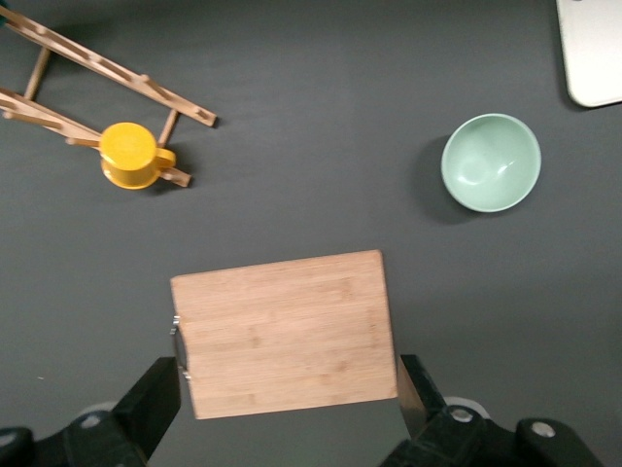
The point at [32, 53] — depth in m? Use a full sentence.

The point at [32, 53] sits 0.575 metres from the camera.

How far off is the point at [561, 287] from the point at [32, 53] in m? Use a full sentence.

As the crow flies, the point at [32, 53] to the point at [561, 287] is 0.895 metres.

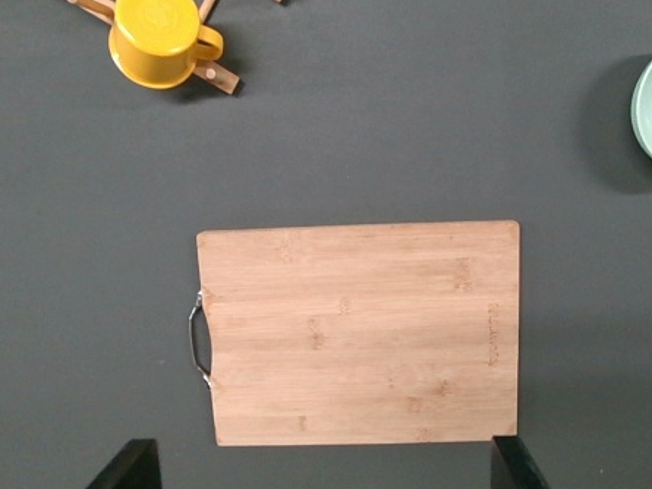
The point at [101, 60] — depth in m? Use a full sentence.

The point at [101, 60] sits 0.588 metres from the camera.

How far off is the point at [145, 300] from the point at [208, 271] in m? Use a full sentence.

As the crow flies, the point at [208, 271] to the point at [145, 300] is 0.081 metres.

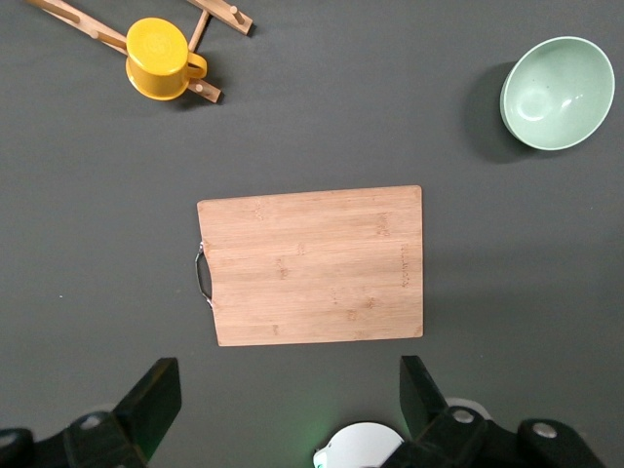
The point at [109, 105] — depth in m? Use a full sentence.

The point at [109, 105] sits 0.543 metres from the camera.

How far off is the point at [583, 388] from the point at [109, 105] in m? Use a full sentence.

As the crow flies, the point at [109, 105] to the point at [583, 388] is 0.864 metres.

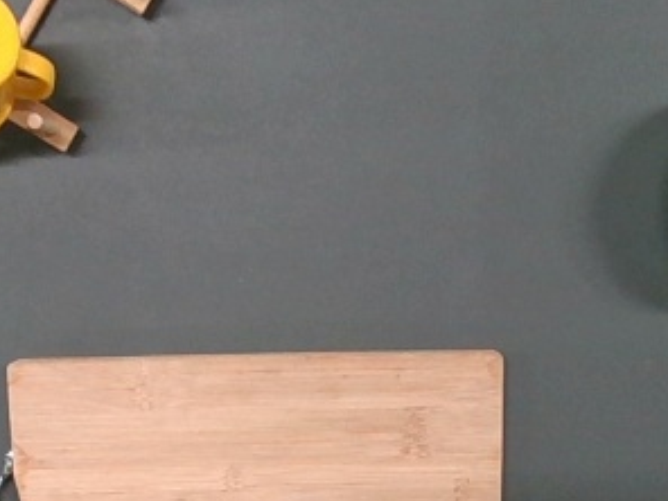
The point at [545, 389] — depth in m? Use a full sentence.

The point at [545, 389] sits 0.595 metres from the camera.

How far off is the point at [545, 389] from the point at [68, 122] in m? Use a full sentence.

As the crow flies, the point at [68, 122] to the point at [545, 389] is 0.359 metres.

